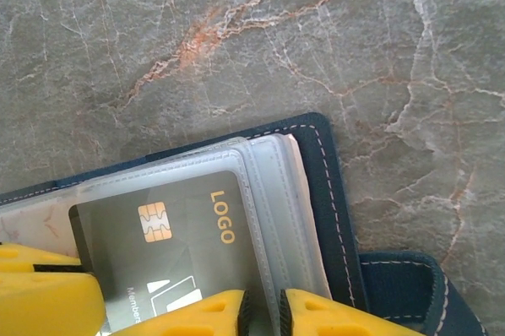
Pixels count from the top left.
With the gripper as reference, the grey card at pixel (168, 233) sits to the left.
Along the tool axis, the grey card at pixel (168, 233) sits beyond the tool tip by 1.0 centimetres.
